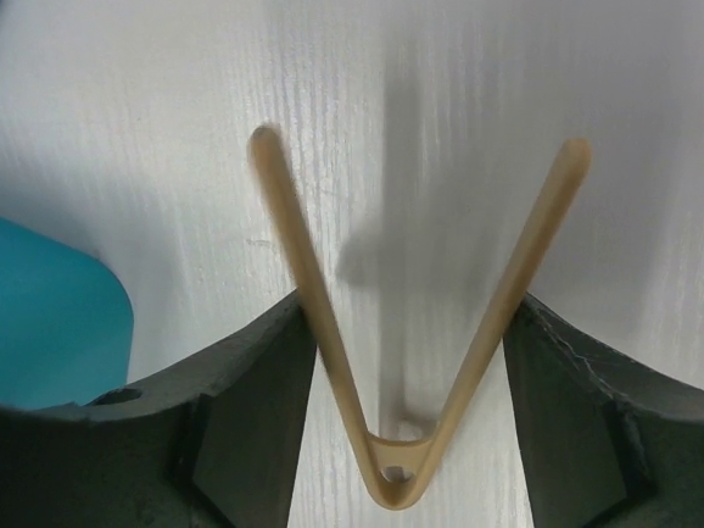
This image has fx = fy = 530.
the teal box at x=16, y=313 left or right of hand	left
